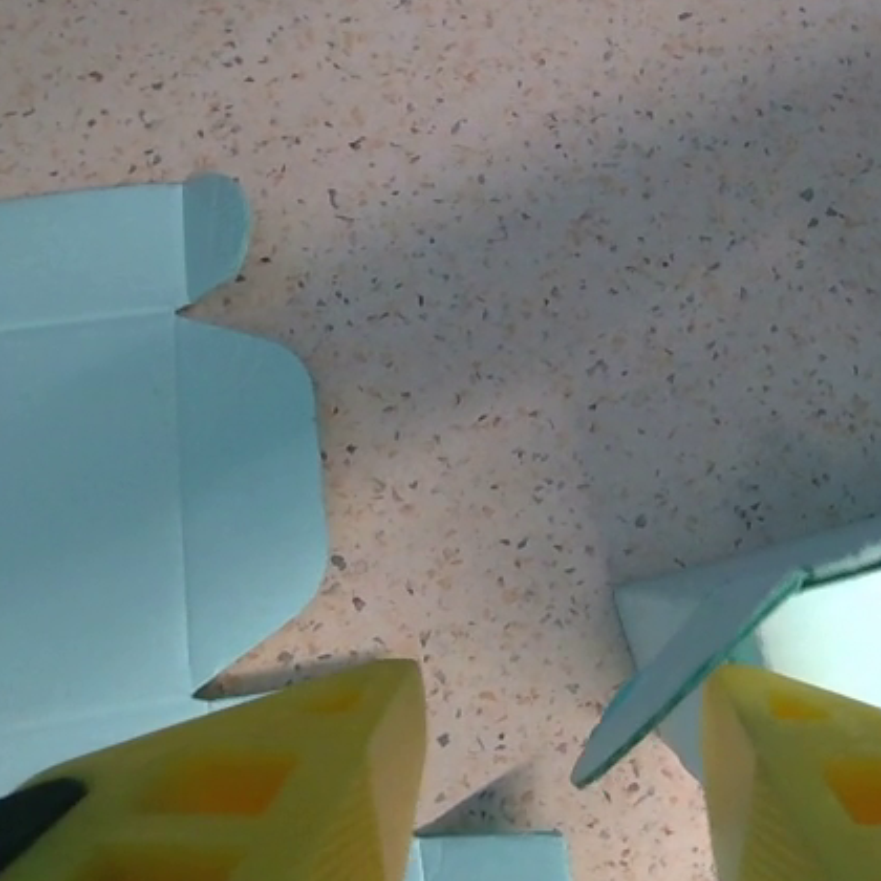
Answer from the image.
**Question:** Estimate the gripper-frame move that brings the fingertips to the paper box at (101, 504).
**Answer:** left by 0.120 m, then down by 0.046 m, then forward by 0.106 m

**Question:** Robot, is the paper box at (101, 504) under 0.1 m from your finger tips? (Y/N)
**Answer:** N

